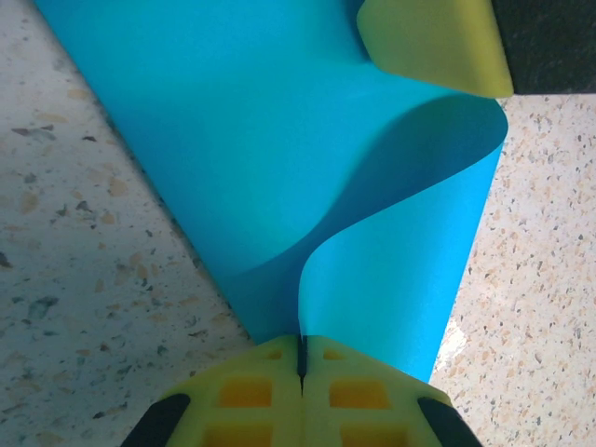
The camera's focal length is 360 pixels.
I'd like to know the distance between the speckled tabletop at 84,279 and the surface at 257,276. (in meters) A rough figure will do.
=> 0.04 meters
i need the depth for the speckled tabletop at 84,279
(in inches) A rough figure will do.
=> 3 inches
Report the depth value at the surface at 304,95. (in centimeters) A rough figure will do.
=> 9 centimeters
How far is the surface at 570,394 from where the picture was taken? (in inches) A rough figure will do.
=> 6 inches
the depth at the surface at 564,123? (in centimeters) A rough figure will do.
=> 13 centimeters
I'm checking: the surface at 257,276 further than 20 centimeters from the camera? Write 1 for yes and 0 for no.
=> 0
